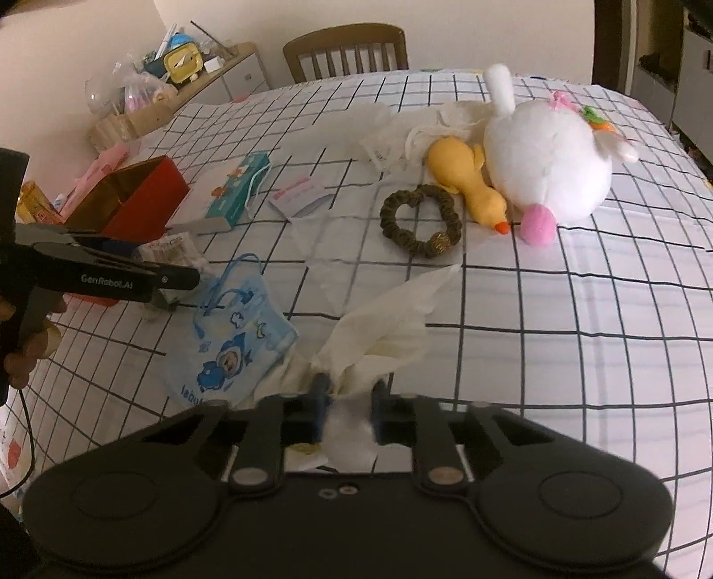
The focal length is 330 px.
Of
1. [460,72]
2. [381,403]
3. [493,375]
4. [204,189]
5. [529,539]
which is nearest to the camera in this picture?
[529,539]

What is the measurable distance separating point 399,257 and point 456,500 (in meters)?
0.192

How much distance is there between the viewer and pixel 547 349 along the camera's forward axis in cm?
16.8

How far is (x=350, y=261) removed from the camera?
237mm

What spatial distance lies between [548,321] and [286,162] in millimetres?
304

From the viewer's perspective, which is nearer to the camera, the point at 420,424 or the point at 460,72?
the point at 420,424

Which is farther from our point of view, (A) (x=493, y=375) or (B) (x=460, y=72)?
(B) (x=460, y=72)

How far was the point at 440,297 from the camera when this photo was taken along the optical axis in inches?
8.02

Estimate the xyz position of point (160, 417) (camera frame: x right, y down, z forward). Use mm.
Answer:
(-135, 80, 198)

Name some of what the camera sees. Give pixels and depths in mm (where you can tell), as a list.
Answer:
- brown scrunchie [421,220]: 246 mm
- cluttered sideboard [178,84]
- white plush rabbit [548,169]: 176 mm
- checked cloth [579,289]: 182 mm
- crumpled cream tissue [383,329]
- yellow rubber duck [468,182]: 235 mm

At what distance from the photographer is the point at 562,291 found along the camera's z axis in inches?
7.26

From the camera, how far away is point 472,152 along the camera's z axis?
0.780 ft

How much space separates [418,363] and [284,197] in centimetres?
19.7

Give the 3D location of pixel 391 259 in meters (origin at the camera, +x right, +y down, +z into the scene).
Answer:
(0.028, -0.031, 0.229)

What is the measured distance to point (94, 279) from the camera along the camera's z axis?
0.147m

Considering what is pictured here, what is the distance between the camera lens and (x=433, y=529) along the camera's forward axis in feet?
0.141

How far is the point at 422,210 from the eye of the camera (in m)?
0.252

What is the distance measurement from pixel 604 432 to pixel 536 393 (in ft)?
0.162
